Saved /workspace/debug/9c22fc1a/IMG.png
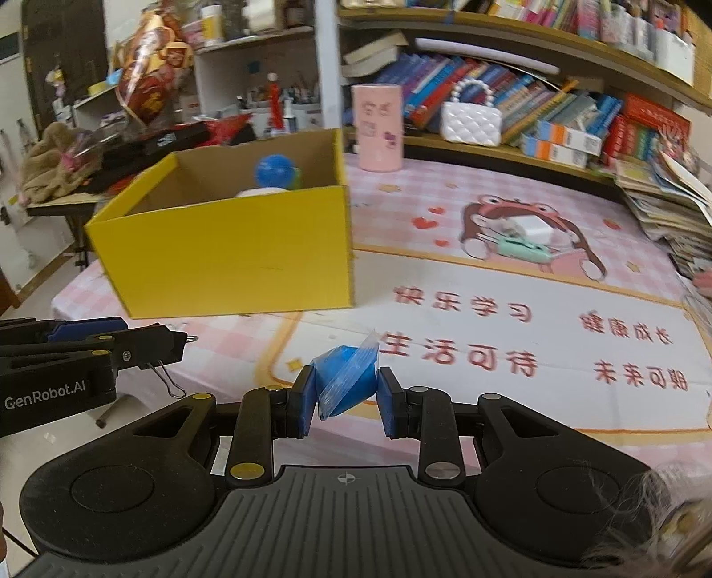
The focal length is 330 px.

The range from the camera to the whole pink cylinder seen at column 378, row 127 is 0.529 m.
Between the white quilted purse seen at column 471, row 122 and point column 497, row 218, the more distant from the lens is the white quilted purse seen at column 471, row 122.
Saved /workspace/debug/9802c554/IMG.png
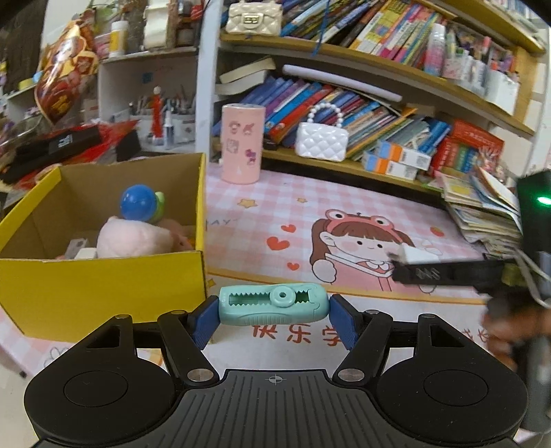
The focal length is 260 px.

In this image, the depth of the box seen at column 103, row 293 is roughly 0.161 m.
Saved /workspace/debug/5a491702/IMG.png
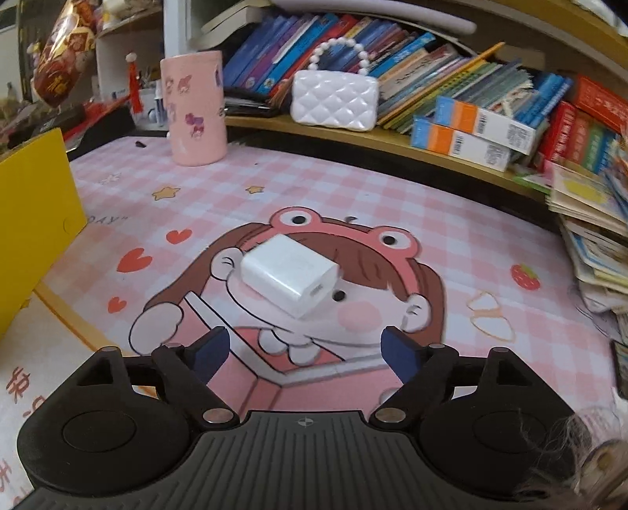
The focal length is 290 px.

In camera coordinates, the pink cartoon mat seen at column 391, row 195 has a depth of 0.331 m.
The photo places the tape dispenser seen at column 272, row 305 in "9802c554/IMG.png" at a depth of 0.134 m.
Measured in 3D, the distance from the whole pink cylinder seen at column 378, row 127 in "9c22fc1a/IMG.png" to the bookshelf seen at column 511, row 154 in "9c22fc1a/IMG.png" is 0.290 m.
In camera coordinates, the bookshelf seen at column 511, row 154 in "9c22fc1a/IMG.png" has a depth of 0.579 m.
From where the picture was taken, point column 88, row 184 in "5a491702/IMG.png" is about 0.357 m away.
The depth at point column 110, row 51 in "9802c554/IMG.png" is 0.513 m.
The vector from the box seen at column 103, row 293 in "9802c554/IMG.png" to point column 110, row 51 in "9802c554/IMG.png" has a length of 0.813 m.
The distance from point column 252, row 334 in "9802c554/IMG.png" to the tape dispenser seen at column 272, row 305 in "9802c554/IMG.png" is 0.135 m.
